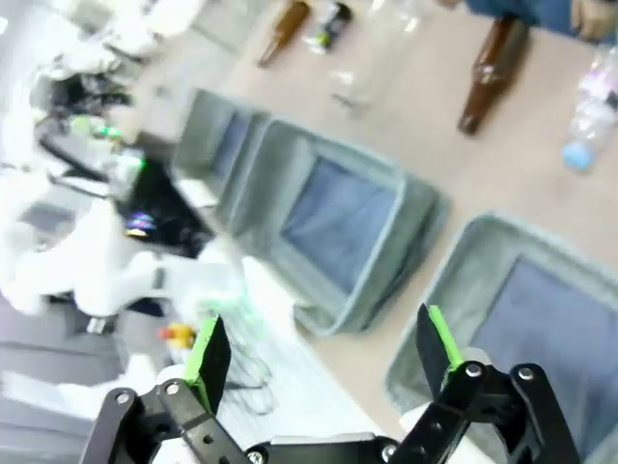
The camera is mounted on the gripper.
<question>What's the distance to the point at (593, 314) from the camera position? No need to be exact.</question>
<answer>Around 11 inches</answer>
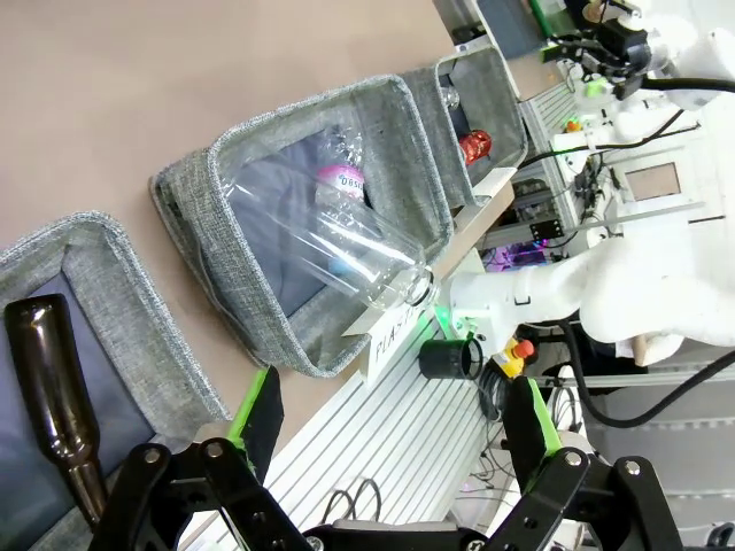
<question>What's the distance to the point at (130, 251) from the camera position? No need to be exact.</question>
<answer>Around 9 inches</answer>
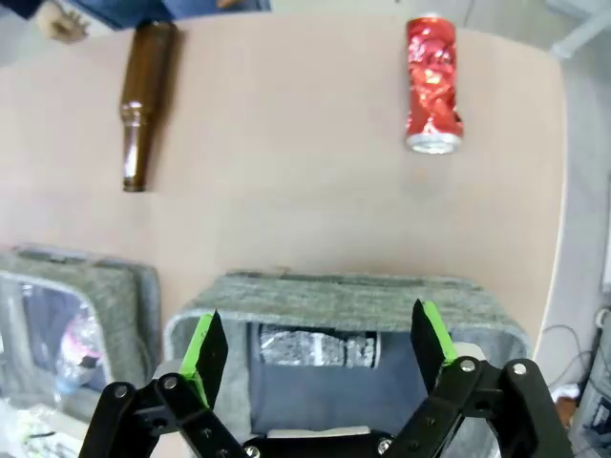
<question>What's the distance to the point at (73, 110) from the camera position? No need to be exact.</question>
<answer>Around 14 inches</answer>
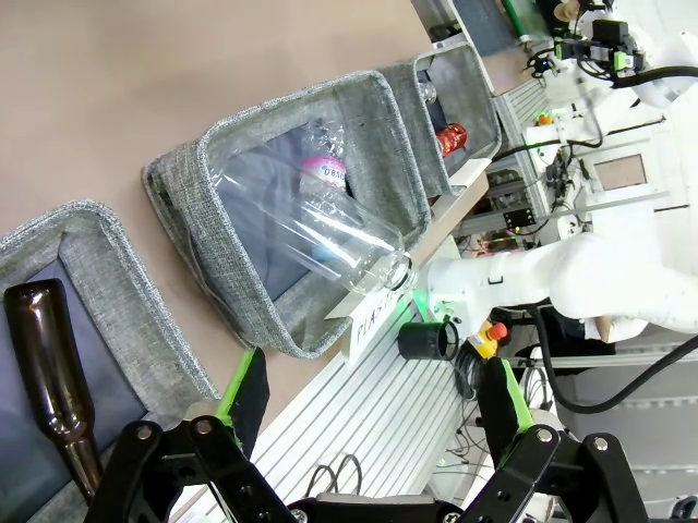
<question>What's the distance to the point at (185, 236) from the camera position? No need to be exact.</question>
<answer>Around 14 inches</answer>
